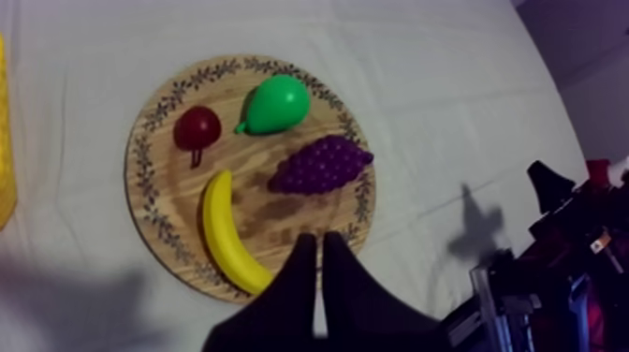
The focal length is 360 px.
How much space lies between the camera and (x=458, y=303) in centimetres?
52.3

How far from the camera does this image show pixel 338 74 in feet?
1.842

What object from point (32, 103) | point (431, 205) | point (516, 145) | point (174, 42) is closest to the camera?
point (32, 103)

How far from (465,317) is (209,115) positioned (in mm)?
489

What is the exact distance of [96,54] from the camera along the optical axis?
39.9cm

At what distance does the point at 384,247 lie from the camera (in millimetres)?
497

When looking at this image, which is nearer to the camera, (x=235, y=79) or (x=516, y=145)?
(x=235, y=79)

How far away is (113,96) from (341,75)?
345 mm

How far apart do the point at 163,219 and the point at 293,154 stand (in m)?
0.193

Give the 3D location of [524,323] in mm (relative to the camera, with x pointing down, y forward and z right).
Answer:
(231, 474, 337)

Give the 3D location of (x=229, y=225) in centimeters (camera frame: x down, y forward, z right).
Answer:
(5.0, 38.4, -9.1)

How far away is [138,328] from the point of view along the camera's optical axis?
0.340m

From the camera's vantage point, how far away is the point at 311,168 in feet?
1.445

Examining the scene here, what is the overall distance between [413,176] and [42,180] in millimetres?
523

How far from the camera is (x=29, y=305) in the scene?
291mm

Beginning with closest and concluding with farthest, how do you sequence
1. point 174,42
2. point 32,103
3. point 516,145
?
point 32,103 → point 174,42 → point 516,145

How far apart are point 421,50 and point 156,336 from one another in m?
0.673

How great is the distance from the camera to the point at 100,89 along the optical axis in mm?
392

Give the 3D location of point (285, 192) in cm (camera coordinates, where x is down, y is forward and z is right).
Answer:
(1.7, 45.1, -3.5)

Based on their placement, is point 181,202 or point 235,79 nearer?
point 181,202

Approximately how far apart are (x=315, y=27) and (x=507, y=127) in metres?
0.481

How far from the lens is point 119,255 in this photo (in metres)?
0.355

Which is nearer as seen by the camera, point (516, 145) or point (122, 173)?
point (122, 173)
